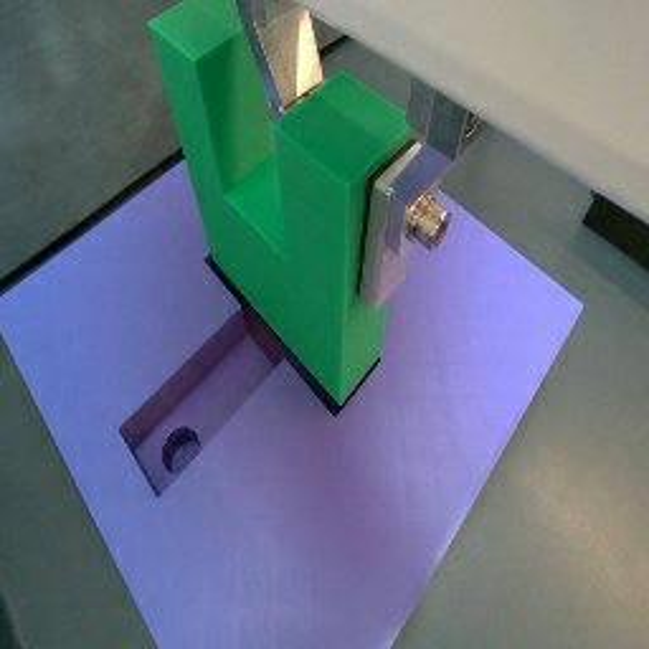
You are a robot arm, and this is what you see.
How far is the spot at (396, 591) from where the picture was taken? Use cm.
15.6cm
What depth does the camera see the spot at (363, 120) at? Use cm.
11.6cm
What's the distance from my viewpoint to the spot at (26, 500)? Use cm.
22.3cm
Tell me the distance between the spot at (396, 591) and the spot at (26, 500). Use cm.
20.8cm
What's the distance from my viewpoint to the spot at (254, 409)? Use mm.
189mm
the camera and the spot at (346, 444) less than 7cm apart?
No
